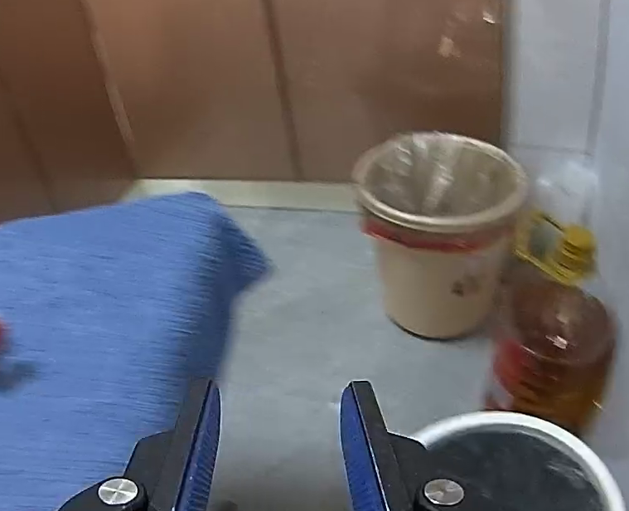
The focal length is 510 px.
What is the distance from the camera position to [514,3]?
68.3 centimetres

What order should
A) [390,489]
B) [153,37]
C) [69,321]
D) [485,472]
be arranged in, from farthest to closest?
[153,37] → [485,472] → [69,321] → [390,489]

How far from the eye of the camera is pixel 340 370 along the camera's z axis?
869mm

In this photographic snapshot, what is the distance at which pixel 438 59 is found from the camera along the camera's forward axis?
928mm

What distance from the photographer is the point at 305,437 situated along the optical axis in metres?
0.771

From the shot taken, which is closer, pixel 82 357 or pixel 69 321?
pixel 82 357

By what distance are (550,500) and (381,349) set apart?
0.467 m

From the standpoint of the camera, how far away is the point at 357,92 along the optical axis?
101.5cm

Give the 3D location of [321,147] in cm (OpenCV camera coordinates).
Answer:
(1.8, -24.0, 112.2)

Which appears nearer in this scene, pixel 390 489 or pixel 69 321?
pixel 390 489

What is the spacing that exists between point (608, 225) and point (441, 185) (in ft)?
1.059

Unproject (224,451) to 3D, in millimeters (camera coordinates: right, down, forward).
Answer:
(-140, 310, 762)

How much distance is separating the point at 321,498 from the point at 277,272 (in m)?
0.524

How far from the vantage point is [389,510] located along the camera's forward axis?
0.074 meters

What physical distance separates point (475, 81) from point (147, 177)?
86.1 cm

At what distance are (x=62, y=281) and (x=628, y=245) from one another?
62.8 cm

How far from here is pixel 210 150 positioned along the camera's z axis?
3.953ft

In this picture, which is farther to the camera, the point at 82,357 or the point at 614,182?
the point at 614,182

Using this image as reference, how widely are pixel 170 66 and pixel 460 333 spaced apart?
83.4 centimetres

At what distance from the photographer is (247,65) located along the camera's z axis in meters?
1.033

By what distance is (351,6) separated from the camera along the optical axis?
35.34 inches

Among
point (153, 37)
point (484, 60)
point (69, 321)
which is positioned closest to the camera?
point (69, 321)

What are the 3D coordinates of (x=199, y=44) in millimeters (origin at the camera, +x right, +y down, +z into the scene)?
(-243, -457, 1021)
